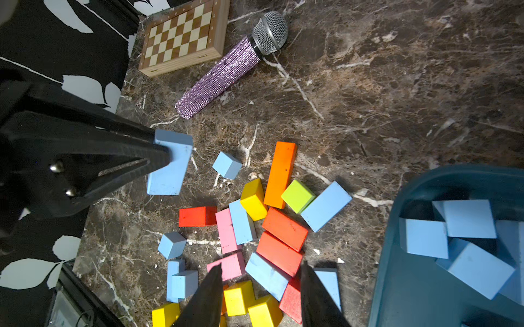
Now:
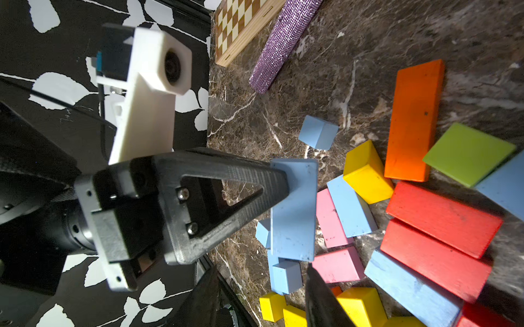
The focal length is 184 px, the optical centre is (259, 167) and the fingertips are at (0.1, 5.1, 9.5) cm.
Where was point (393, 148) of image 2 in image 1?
[270, 186]
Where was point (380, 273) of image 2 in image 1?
[254, 268]
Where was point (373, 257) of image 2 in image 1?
[251, 257]
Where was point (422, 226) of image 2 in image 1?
[278, 234]
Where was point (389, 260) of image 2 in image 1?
[259, 257]
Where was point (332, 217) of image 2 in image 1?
[228, 230]
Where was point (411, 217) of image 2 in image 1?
[273, 229]
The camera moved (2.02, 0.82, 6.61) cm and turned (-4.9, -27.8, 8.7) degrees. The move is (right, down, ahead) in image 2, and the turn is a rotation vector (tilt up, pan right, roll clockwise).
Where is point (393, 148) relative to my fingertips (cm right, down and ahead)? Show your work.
In image 1: (270, 186)
Lens distortion: small, but non-square pixels can throw off triangulation
Estimated depth: about 16.3 cm
Right of the camera: about 12.0 cm
Down from the camera: about -1.6 cm
Offset = (right, down, depth) - fingertips = (12.0, -1.6, 16.3) - (0.1, 5.1, 9.5) = (11.9, -6.7, 6.8) cm
Between the fingers? no
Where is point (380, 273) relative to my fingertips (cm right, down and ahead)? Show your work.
In image 1: (254, 268)
Lens distortion: small, but non-square pixels can throw off triangulation
Estimated depth: about 17.1 cm
Right of the camera: about 11.3 cm
Down from the camera: about 9.2 cm
Offset = (right, down, depth) - fingertips = (11.3, 9.2, 17.1) - (0.1, 5.1, 9.5) = (11.2, 4.1, 7.6) cm
Between the fingers? no
